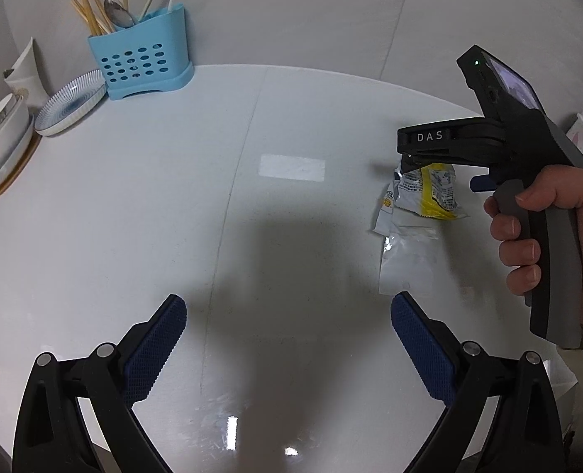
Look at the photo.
* **deeper object, the point at (213, 441) vs the point at (131, 221):** the point at (131, 221)
* **the point at (284, 319) depth:** 19.9 cm
* **the point at (68, 232) range from camera:** 21.1 cm
* **d(the point at (314, 305), the point at (372, 163)):** 17.6 cm
* **the point at (372, 163) distance from lens:** 27.8 cm
